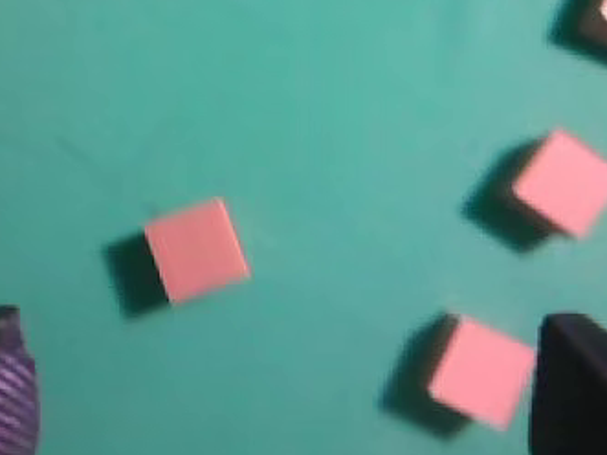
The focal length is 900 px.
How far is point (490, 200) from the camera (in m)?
0.359
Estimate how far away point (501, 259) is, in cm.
35.6
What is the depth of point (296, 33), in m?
0.365
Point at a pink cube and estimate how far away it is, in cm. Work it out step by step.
Pixel: (197, 248)
Edge pixels: (156, 265), (235, 236)
Size in pixels = √((235 - 156)² + (265 - 236)²) = 84 px
True size ≈ 3.0 cm
Distance from the camera = focal length · true size / size in pixels = 900 · 3.0 / 84 = 32.1 cm
